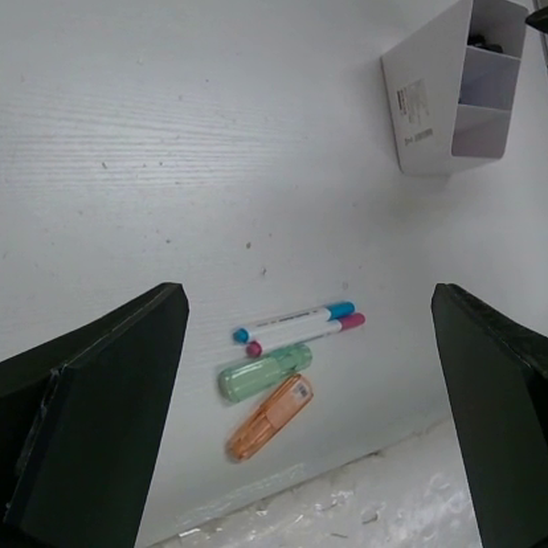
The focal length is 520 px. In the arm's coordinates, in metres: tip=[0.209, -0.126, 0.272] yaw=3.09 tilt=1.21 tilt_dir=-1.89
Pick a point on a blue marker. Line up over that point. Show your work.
Blue marker: at (319, 315)
Spot straight below the gripper: (99, 332)
Gap right in the picture ≈ 0.184 m
Gap up in the picture ≈ 0.020 m
Picture right, in the arm's axes = (cos(yaw), sin(yaw)) = (cos(3.09), sin(3.09)) = (-0.999, 0.052)
Picture up, in the arm's axes = (-sin(yaw), cos(yaw)) = (-0.052, -0.999)
Move = gap right * picture right + gap up * picture up = 0.184 * (-0.999, 0.052) + 0.020 * (-0.052, -0.999) = (-0.185, -0.010) m
Target = tip + move = (0.209, -0.126) + (-0.185, -0.010) = (0.024, -0.136) m
Length of the move = sqrt((-0.185)^2 + (-0.010)^2) = 0.185 m
Already lined up (within 0.02 m)? 0.185 >= 0.02, so no
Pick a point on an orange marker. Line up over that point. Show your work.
Orange marker: at (293, 395)
Spot straight below the gripper: (99, 332)
Gap right in the picture ≈ 0.156 m
Gap up in the picture ≈ -0.048 m
Picture right, in the arm's axes = (cos(yaw), sin(yaw)) = (cos(3.09), sin(3.09)) = (-0.999, 0.052)
Picture up, in the arm's axes = (-sin(yaw), cos(yaw)) = (-0.052, -0.999)
Move = gap right * picture right + gap up * picture up = 0.156 * (-0.999, 0.052) + (-0.048) * (-0.052, -0.999) = (-0.153, 0.056) m
Target = tip + move = (0.209, -0.126) + (-0.153, 0.056) = (0.056, -0.070) m
Length of the move = sqrt((-0.153)^2 + 0.056^2) = 0.163 m
Already lined up (within 0.02 m)? 0.163 >= 0.02, so no
